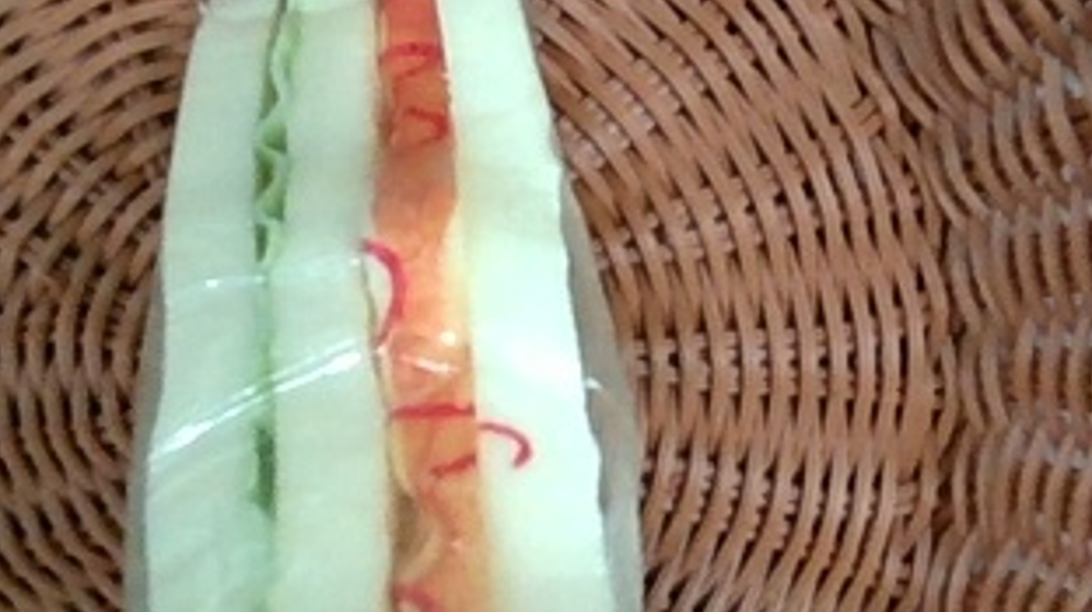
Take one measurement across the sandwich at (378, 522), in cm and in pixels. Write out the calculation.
True size: about 5.4 cm
Edge pixels: (138, 522), (638, 522)
Size in the image = 638 - 138 = 500 px
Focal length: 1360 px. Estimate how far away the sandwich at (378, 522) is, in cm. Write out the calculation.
Depth = focal length * true size / size in the image = 1360 * 5.4 / 500 = 14.7 cm
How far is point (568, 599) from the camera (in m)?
0.14
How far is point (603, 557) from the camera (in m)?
0.14
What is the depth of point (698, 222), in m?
0.22
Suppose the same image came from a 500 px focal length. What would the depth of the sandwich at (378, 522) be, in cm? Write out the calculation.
Depth = focal length * true size / size in the image = 500 * 5.4 / 500 = 5.4 cm
